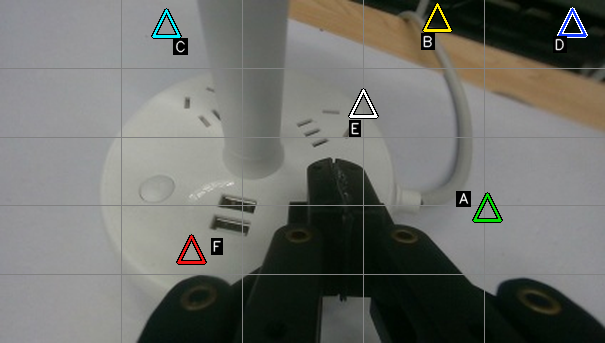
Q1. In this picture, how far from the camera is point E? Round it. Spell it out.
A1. Nineteen centimetres.

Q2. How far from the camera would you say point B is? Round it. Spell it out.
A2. One hundred seventy-six centimetres.

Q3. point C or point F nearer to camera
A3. Point F.

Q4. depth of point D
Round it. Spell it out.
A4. One hundred seventy-two centimetres.

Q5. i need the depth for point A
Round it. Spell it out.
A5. Sixteen centimetres.

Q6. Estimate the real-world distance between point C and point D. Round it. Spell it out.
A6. Two hundred thirty-one centimetres.

